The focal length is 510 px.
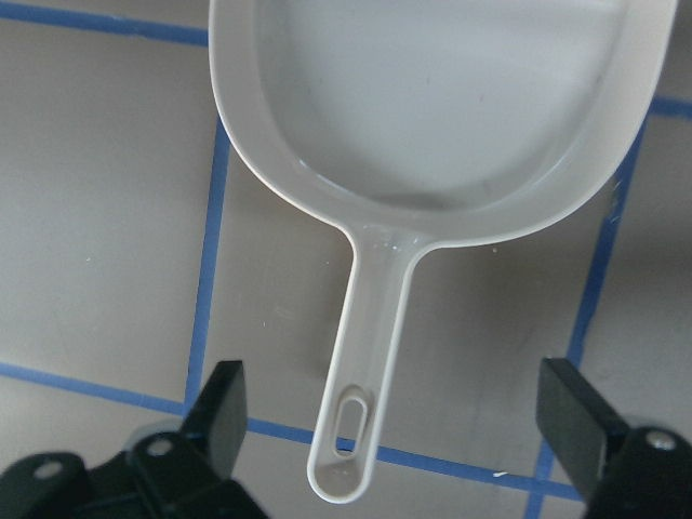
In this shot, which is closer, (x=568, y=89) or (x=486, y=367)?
(x=568, y=89)

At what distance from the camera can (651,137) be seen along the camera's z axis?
29.1 cm

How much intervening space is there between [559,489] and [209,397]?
287 millimetres

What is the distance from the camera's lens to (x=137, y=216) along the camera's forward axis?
1.070 feet

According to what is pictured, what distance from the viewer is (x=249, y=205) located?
31.8 cm

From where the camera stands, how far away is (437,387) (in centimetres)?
32.4

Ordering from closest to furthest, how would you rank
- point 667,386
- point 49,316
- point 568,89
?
point 568,89
point 667,386
point 49,316

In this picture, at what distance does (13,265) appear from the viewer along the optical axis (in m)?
0.339

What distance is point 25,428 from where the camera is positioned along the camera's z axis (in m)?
0.355

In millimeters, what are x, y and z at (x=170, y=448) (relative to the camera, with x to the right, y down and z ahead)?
(-36, 37, 97)

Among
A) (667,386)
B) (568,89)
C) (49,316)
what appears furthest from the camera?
(49,316)

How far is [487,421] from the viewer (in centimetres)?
32.4

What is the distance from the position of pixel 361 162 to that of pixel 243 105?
0.075m

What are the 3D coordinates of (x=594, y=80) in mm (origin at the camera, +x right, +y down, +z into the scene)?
(136, -101, 287)

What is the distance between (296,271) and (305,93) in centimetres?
10.9

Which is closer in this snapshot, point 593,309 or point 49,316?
point 593,309

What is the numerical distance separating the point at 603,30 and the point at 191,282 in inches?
11.35

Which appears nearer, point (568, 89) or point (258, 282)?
point (568, 89)

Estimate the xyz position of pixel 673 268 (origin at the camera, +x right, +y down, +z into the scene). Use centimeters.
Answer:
(18.9, 0.7, 30.0)

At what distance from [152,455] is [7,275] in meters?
0.315

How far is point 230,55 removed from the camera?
27.8 cm

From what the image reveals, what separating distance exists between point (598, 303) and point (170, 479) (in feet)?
0.929

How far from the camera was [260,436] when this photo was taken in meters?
0.339
